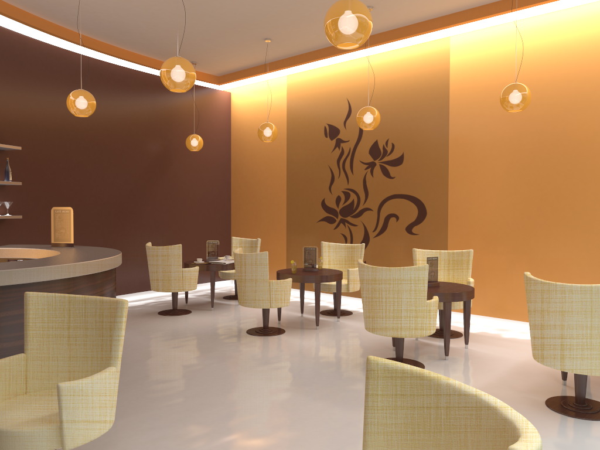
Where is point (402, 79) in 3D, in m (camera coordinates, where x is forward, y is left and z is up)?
(7.63, -1.50, 2.14)

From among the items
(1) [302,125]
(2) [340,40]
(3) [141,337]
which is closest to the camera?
(2) [340,40]

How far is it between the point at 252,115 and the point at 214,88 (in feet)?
3.53

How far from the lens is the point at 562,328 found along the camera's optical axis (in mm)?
3669

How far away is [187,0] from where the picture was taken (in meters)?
6.24

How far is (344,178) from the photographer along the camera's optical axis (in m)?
8.37

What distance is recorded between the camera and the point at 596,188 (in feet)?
19.5

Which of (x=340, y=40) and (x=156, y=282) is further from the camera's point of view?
(x=156, y=282)

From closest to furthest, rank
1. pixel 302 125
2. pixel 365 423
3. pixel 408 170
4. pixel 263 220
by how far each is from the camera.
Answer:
1. pixel 365 423
2. pixel 408 170
3. pixel 302 125
4. pixel 263 220

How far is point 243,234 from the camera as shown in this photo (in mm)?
10048

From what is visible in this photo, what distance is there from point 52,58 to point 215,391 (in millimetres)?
5543

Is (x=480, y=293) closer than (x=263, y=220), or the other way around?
(x=480, y=293)

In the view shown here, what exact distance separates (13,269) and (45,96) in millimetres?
4666

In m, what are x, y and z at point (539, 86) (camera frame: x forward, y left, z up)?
(6.34, -2.92, 1.69)

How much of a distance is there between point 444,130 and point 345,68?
2.07m

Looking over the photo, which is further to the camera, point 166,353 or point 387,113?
point 387,113

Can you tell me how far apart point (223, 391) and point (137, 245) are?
4982 millimetres

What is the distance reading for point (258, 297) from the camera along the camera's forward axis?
6.01 meters

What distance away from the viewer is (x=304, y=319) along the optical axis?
7.08 m

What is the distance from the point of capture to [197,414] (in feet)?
12.4

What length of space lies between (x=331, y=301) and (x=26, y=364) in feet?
19.5

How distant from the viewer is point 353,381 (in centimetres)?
452

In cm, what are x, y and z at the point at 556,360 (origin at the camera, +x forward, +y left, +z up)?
(373, -184, -97)
